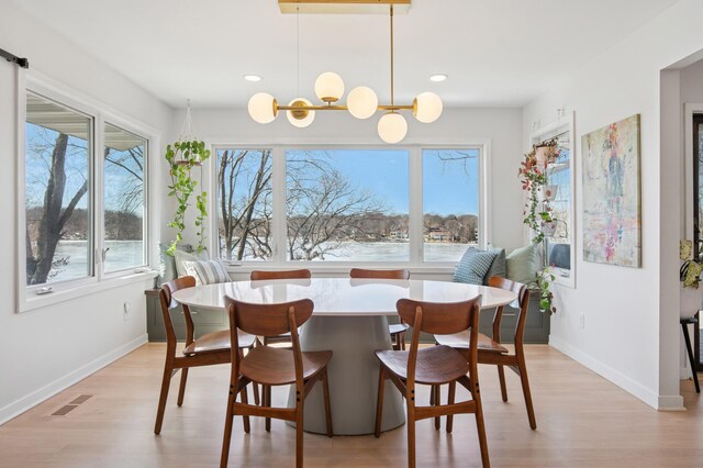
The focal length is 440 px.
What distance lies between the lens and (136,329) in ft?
13.6

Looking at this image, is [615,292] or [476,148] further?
[476,148]

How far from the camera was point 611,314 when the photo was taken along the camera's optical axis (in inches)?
127

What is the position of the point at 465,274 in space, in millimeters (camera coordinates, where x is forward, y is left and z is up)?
(4387, -1123, -396)

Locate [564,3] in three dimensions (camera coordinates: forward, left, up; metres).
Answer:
(2.58, -1.24, 1.34)

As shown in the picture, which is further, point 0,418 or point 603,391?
point 603,391

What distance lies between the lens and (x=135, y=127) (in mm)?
4059

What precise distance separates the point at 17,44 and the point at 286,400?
2.72 meters

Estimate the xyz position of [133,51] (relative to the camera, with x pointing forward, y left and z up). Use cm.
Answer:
(328, 161, 135)

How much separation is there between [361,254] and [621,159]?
2667mm

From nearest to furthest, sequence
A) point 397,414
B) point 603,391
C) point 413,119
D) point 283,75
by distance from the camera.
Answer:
point 397,414, point 603,391, point 283,75, point 413,119

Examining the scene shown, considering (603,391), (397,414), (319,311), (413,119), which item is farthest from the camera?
(413,119)

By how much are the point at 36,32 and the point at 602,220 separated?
13.3ft

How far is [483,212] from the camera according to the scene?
193 inches

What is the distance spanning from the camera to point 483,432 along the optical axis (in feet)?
6.40

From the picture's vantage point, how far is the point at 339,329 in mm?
2398

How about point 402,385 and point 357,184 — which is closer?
point 402,385

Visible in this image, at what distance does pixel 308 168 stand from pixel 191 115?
4.50ft

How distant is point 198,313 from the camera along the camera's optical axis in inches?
172

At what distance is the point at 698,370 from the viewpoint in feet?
11.1

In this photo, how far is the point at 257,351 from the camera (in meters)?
2.27

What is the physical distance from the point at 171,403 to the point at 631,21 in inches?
149

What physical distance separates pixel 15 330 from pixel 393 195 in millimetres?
3518
